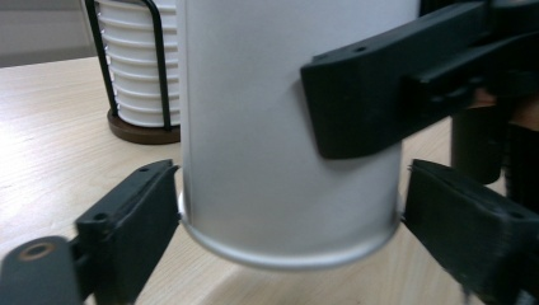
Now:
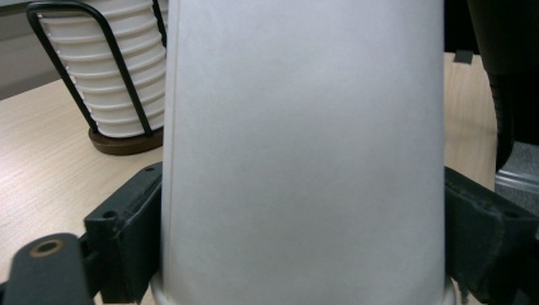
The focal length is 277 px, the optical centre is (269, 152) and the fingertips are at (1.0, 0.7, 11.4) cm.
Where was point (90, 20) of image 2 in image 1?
[144, 10]
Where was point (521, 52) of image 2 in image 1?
out of view
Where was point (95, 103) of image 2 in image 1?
[123, 87]
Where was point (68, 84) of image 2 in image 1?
[102, 63]
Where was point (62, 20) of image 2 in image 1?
[117, 4]
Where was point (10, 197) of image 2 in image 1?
[17, 160]
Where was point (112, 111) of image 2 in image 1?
[138, 98]
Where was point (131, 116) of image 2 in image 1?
[155, 107]
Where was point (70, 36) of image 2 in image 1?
[119, 19]
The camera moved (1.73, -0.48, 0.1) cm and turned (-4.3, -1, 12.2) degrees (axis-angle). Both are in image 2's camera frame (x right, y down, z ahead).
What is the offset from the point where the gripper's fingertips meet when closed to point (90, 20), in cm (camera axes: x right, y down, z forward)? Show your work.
Match in image 1: (144, 10)
Lens distortion: small
With the camera's turn undone = (144, 10) rotated by (4.3, 1, -12.2) degrees = (115, 15)
Shift in x = 115 - 90 = 25 px
Pixels from centre = 115 - 269 = -154 px
Depth = (focal length * move right - pixels from centre * move ahead) / shift = (277 * 1.73 - (-154) * 0.1) / 25 = (479.21 - (-15.4)) / 25 = 494.61 / 25 = 19.8 cm
Right of the camera: about -12.9 cm
Down from the camera: about -9.6 cm
From the fingertips = (right, down, depth) - fingertips = (-12.9, -9.6, 19.8) - (1.0, 0.7, 11.4) = (-13.9, -10.3, 8.4) cm
Is that point where the fingertips would close? no
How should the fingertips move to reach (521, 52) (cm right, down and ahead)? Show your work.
Match in image 1: out of view, so can't triangulate
Estimated depth: about 12.5 cm
Right of the camera: about 11.5 cm
Down from the camera: about -4.6 cm
From the fingertips = (right, down, depth) - fingertips = (11.5, -4.6, 12.5) - (1.0, 0.7, 11.4) = (10.5, -5.3, 1.1) cm
Is that point where the fingertips would close? no
